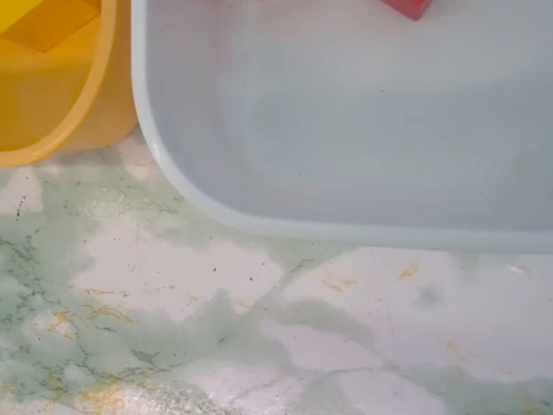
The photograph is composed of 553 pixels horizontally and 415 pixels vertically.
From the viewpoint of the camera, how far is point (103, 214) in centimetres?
22.5

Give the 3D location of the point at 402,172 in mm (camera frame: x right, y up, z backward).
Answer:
(46, 11, -194)

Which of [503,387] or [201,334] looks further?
[201,334]

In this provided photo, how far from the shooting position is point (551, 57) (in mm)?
186

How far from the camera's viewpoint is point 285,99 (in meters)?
0.20

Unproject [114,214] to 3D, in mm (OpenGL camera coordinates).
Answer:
(-82, -3, -224)

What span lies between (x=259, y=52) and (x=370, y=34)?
43 mm

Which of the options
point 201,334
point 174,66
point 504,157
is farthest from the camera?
point 201,334

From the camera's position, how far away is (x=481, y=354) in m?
0.19

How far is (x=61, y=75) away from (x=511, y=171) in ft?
0.65

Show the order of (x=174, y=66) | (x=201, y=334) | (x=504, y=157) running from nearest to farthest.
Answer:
(x=174, y=66)
(x=504, y=157)
(x=201, y=334)

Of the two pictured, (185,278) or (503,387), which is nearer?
(503,387)

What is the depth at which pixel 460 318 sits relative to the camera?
19.5cm

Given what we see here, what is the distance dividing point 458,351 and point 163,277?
0.424 ft

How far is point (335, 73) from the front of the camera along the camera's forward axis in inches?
7.83

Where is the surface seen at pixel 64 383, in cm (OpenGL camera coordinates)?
(-12.0, -9.4, -23.4)

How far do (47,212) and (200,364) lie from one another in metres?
0.11

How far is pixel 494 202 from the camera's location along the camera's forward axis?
0.621 feet

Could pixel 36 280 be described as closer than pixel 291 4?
No

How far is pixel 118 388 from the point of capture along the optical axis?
226 millimetres

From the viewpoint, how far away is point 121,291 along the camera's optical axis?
224 millimetres

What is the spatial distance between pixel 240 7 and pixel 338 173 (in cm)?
7.6

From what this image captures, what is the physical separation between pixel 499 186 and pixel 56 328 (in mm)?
215
